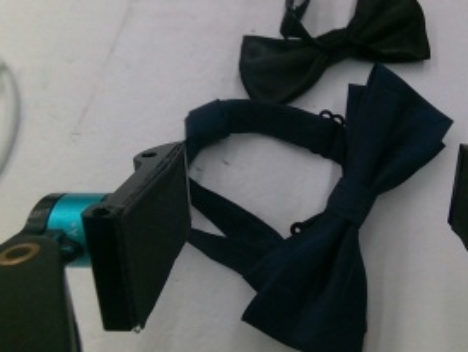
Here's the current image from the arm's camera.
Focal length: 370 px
- the black cloth seen at (303,270) to the knot seen at (352,199) straight line: 35 mm
- depth reading for the knot seen at (352,199): 152 mm
- the knot seen at (352,199) - width: 17 mm
